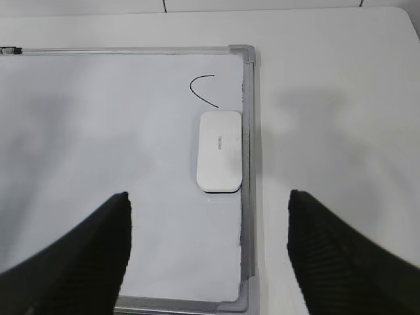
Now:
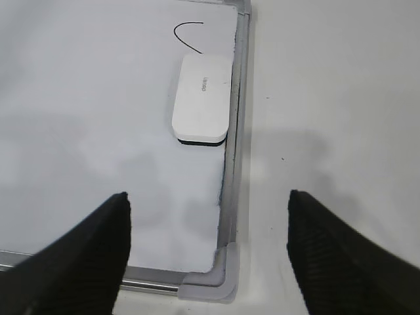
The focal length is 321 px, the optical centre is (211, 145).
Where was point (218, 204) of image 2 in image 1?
[239, 244]
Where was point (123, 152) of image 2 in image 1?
[160, 204]
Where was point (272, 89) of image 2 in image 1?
[277, 134]
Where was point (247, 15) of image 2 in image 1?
[251, 64]
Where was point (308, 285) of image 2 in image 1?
on the gripper
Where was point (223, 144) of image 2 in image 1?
[239, 191]
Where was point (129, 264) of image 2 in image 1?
[173, 298]
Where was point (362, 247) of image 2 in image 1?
on the gripper
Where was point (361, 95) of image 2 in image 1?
[354, 132]
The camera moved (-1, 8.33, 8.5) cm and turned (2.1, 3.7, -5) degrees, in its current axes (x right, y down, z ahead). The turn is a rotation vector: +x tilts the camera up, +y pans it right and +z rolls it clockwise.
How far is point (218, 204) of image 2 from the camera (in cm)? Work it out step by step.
Same point in image 1: (239, 244)
Lens distortion: small
Without the rotation = (239, 244) rotated by (-2.1, -3.7, 5) degrees = (209, 258)
Shift in y = 258 - 204 = 54 px
Pixels from centre = 258 - 145 = 113 px
Depth = (focal length · move down - pixels from centre · move ahead) / shift = (321 · 8.33 - 113 · 8.5) / 54 = (2673.93 - 960.5) / 54 = 1713.43 / 54 = 31.7 cm
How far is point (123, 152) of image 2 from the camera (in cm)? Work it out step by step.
Same point in image 1: (160, 204)
Lens distortion: small
Without the rotation = (160, 204) rotated by (-2.1, -3.7, 5) degrees = (132, 211)
Shift in y = 211 - 152 = 59 px
Pixels from centre = 211 - 145 = 66 px
Depth = (focal length · move down - pixels from centre · move ahead) / shift = (321 · 8.33 - 66 · 8.5) / 59 = (2673.93 - 561) / 59 = 2112.93 / 59 = 35.8 cm
